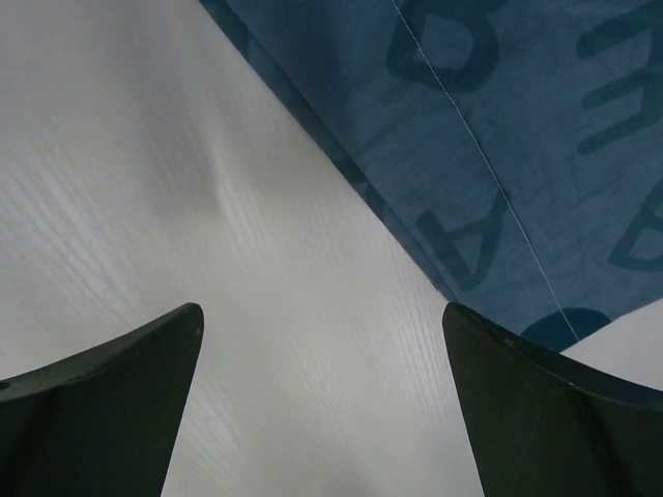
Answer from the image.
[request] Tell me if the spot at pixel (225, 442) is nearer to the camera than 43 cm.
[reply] Yes.
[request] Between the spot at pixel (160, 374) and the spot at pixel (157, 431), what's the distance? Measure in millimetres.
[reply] I get 15 mm.
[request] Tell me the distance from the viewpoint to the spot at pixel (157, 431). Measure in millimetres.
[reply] That's 109 mm.
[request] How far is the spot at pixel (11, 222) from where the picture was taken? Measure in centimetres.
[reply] Depth: 16.5 cm.
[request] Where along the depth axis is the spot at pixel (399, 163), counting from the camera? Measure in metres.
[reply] Around 0.180 m.
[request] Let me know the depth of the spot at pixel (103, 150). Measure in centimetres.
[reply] It's about 15.7 cm away.
